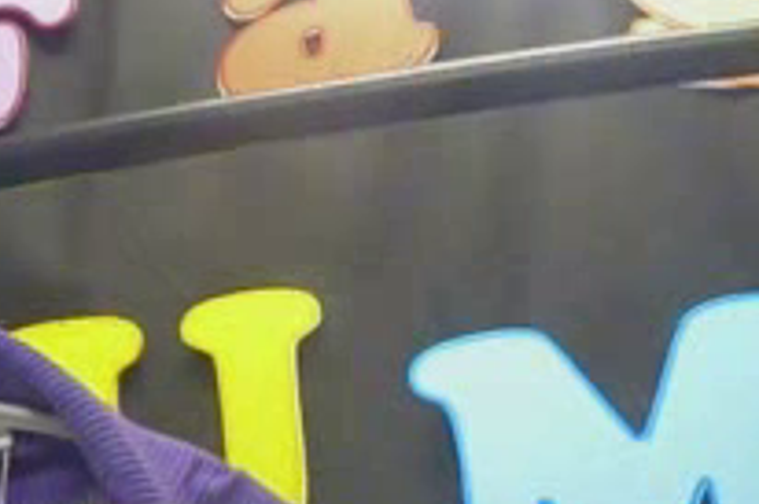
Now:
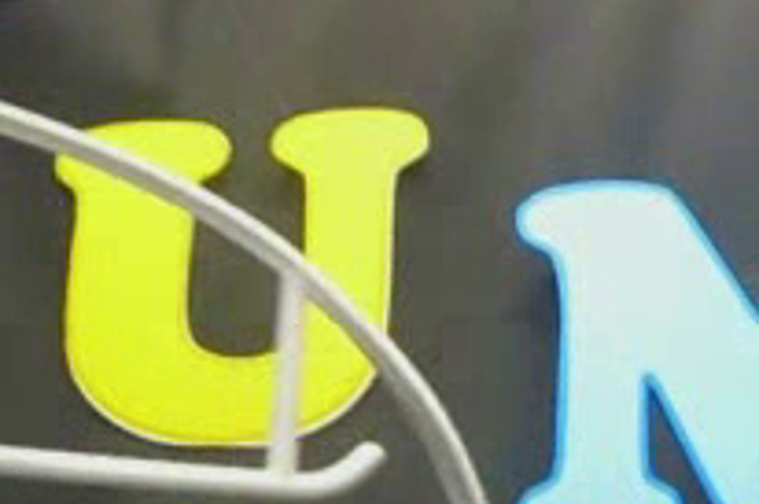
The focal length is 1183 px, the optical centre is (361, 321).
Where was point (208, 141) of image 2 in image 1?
[122, 335]
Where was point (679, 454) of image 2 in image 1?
out of view
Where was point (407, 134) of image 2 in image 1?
[300, 308]
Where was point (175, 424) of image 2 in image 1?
out of view
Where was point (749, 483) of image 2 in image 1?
out of view
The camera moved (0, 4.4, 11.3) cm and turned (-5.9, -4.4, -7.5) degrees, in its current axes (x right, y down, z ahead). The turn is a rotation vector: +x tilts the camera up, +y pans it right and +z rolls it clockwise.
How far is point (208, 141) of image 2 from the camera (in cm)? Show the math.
Same point in image 1: (122, 335)
Lens distortion: too large to triangulate
Depth ≈ 96.1 cm
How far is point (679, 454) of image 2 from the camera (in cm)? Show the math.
Same point in image 1: out of view, so can't triangulate
Depth ≈ 81.3 cm
